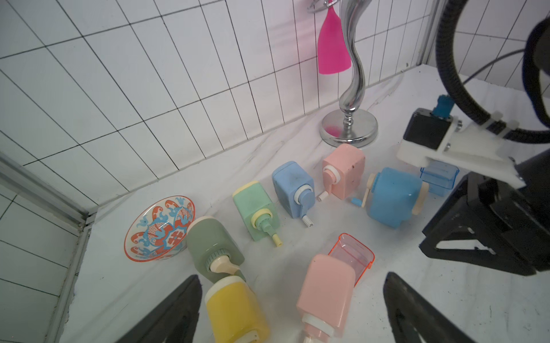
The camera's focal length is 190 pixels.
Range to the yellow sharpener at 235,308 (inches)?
8.2 in
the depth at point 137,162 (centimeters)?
47.8 cm
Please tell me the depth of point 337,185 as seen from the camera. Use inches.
13.9 in
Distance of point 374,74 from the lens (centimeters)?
67.3 cm
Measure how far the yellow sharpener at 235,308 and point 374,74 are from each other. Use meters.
0.748 m
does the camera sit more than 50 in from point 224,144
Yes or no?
No
